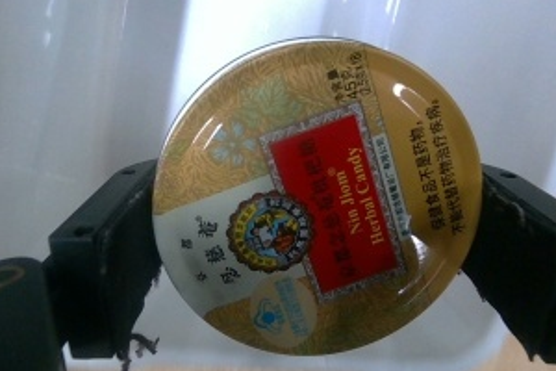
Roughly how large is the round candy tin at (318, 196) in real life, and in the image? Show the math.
Actual size ≈ 6.6 cm
Edges: (154, 196), (479, 196)
Size in the image = 479 − 154 = 325 px
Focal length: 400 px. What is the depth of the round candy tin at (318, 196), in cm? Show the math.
Distance = focal length × actual size / size in the image = 400 × 6.6 / 325 = 8.1 cm
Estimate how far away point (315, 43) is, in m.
0.073
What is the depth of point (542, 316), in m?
0.072
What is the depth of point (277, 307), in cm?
8.4
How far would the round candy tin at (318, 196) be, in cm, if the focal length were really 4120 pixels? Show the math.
Distance = focal length × actual size / size in the image = 4120 × 6.6 / 325 = 83.7 cm
